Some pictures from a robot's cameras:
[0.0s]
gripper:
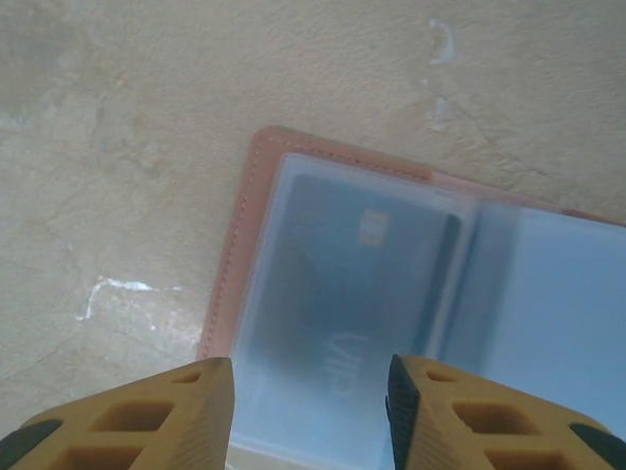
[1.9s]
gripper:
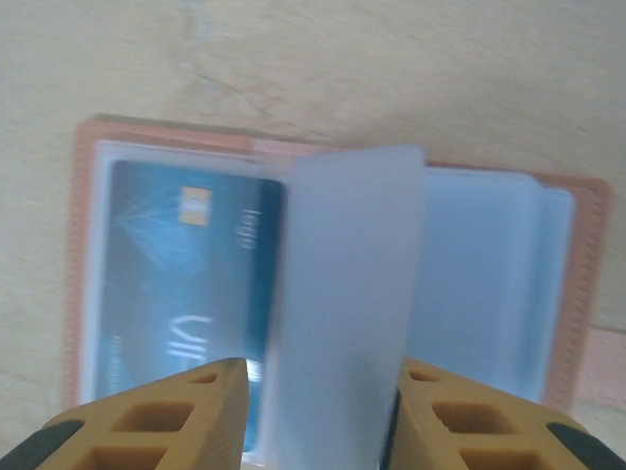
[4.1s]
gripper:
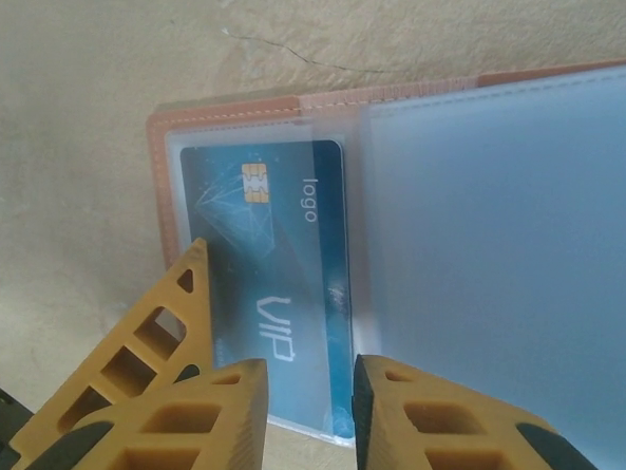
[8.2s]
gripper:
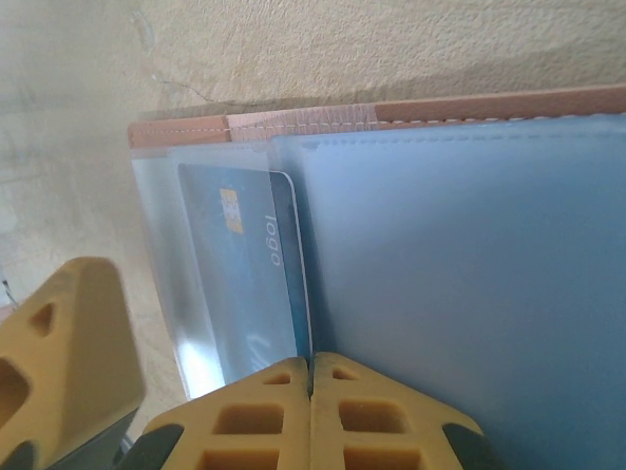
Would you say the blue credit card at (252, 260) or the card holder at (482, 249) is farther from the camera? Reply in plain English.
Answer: I'd go with the blue credit card.
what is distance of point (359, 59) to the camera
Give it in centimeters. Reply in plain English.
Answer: The depth is 7.3cm.
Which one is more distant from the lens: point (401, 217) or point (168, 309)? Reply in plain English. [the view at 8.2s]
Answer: Point (168, 309) is deeper.
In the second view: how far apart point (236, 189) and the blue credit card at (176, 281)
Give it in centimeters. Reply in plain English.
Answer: About 3.4cm, straight-line.
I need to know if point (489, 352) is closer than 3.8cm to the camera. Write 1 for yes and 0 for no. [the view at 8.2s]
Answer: 0
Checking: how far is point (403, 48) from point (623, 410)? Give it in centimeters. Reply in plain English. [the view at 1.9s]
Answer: Approximately 12.1cm.
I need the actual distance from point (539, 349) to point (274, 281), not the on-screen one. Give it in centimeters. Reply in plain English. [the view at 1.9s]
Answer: They're about 7.7cm apart.
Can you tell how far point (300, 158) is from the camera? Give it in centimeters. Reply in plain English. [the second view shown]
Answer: Roughly 12.2cm.
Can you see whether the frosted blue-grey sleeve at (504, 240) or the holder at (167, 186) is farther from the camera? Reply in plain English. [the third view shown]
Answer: The holder is the more distant one.
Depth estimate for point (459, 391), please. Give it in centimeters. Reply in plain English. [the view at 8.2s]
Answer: Its depth is about 6.9cm.
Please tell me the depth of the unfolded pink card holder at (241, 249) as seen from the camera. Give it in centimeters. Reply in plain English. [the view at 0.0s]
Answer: The camera is 14.1cm from the unfolded pink card holder at (241, 249).
